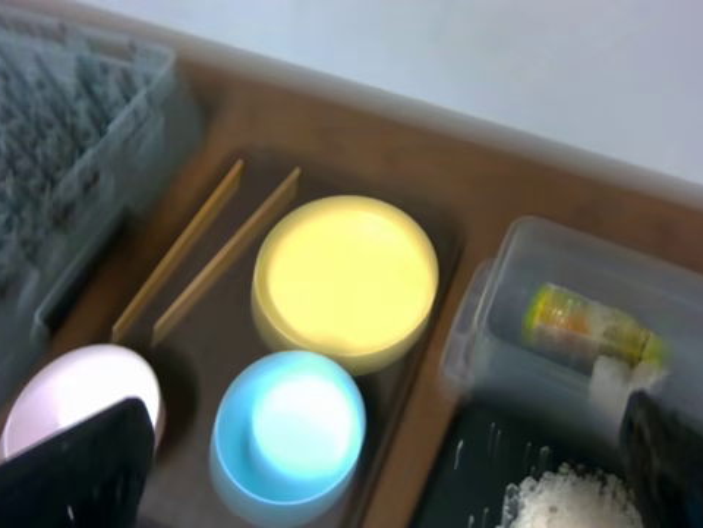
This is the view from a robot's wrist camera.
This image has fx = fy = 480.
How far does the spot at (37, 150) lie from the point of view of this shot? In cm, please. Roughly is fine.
~58 cm
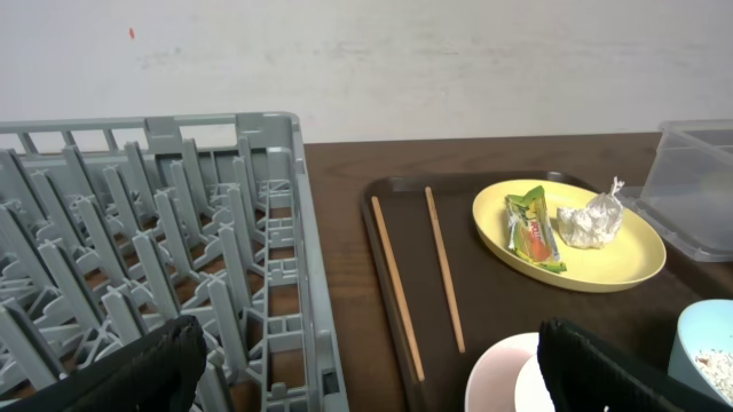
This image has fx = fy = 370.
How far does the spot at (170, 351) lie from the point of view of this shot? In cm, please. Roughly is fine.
~8 cm
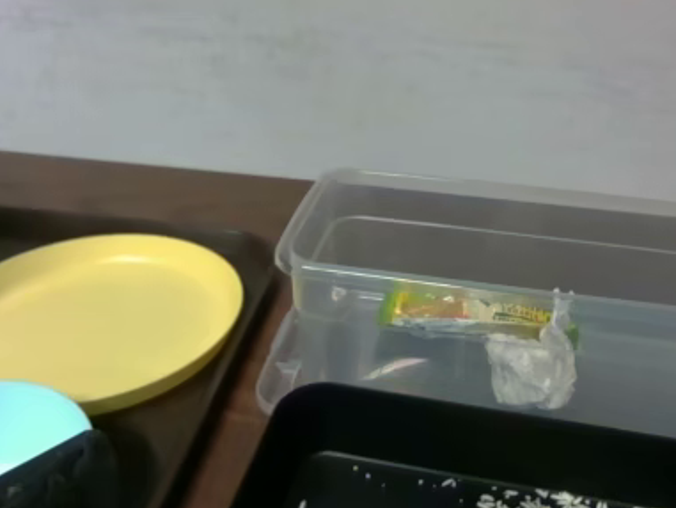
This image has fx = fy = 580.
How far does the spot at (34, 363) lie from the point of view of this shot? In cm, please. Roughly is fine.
~36 cm
